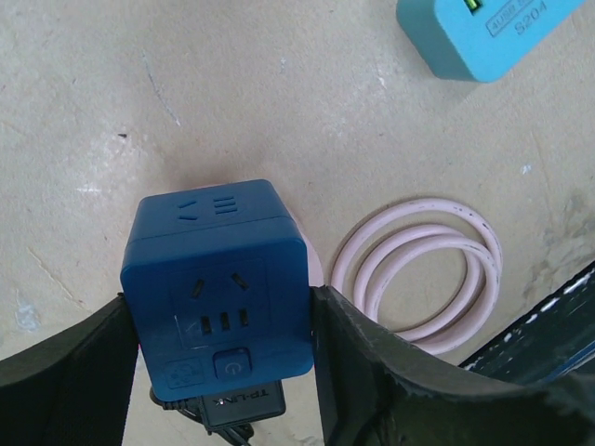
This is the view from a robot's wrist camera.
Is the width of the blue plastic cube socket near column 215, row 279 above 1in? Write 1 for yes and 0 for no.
1
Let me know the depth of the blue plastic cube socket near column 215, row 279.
4.8in.
